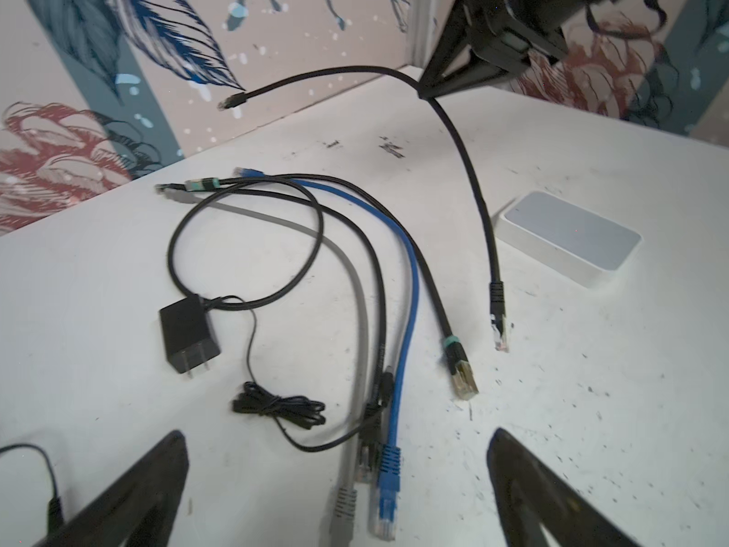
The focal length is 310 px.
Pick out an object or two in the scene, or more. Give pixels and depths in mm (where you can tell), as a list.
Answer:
- gold-tipped black cable (464, 381)
- black network cable (474, 189)
- white switch (572, 237): 300 mm

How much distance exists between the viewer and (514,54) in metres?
0.23

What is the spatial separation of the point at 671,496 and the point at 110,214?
1.865ft

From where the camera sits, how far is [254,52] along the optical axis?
500 mm

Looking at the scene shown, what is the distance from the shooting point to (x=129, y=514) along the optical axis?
65 mm

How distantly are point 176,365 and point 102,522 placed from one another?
0.634 ft

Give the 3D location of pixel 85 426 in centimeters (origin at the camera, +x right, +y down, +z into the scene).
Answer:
(-20.6, 10.6, 20.9)

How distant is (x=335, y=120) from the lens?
526 mm

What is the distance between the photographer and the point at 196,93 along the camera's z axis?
467mm

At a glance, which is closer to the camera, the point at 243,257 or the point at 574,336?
the point at 574,336

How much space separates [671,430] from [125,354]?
15.87 inches

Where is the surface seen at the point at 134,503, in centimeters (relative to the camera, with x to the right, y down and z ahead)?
(-5.3, 5.0, 6.7)

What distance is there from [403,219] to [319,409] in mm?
218

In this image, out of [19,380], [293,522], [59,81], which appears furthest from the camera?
[59,81]

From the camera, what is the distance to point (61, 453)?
198mm

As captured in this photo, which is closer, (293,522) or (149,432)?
(293,522)

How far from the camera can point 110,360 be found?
24.2 cm

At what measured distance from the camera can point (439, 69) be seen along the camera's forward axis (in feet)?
0.92
